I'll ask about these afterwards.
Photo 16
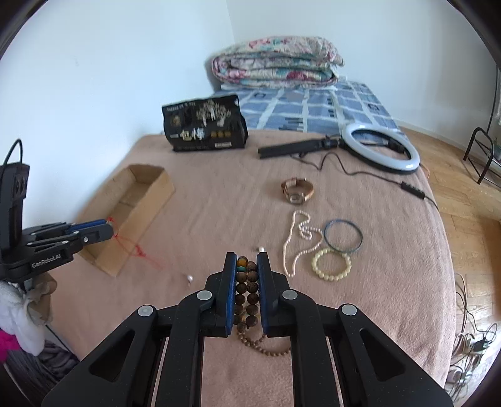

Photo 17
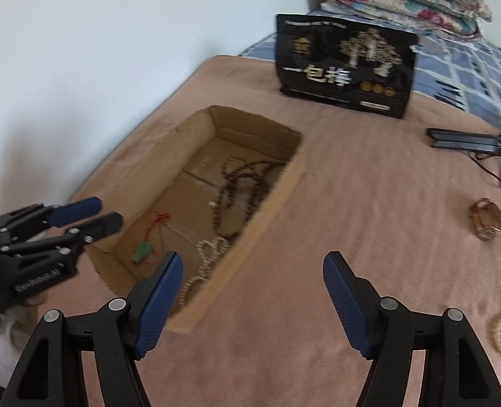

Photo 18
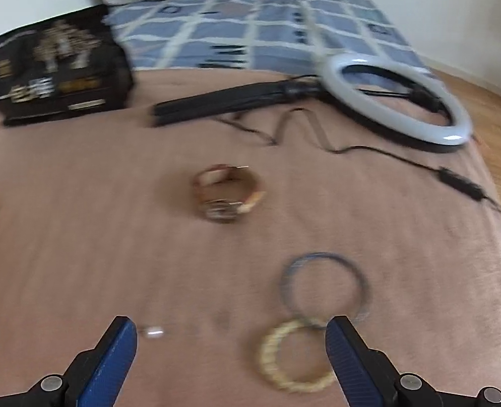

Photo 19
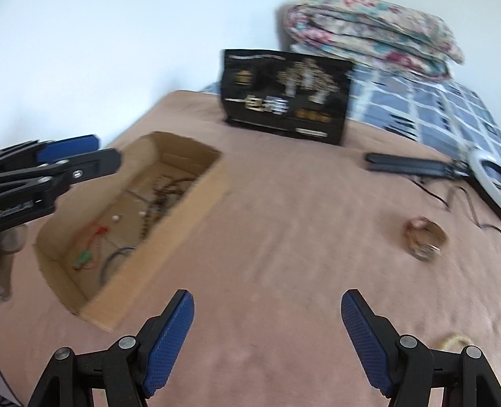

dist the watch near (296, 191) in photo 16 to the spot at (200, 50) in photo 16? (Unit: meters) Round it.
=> 1.07 m.
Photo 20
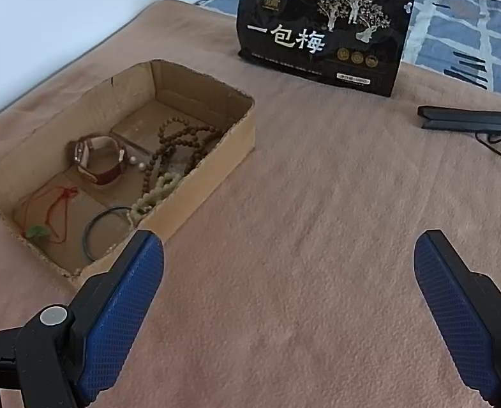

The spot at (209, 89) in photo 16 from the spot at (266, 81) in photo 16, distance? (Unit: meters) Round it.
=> 0.36 m.
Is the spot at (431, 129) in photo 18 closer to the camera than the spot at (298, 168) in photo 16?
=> Yep.
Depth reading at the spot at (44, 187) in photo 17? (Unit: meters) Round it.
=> 0.33 m.
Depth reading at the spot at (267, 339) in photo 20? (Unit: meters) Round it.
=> 0.30 m.
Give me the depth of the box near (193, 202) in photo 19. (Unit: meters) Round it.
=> 0.28 m.
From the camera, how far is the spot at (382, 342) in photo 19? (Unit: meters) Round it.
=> 0.07 m.
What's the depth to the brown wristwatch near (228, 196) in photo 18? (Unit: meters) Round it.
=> 0.29 m.
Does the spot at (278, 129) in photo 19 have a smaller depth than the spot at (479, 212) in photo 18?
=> Nope.
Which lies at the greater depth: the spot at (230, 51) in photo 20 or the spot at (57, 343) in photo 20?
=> The spot at (230, 51) in photo 20.
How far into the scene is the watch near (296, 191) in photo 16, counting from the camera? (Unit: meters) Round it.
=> 0.36 m.
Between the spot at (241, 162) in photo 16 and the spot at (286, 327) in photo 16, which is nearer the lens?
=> The spot at (286, 327) in photo 16.
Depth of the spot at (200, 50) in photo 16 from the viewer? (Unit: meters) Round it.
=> 0.82 m.
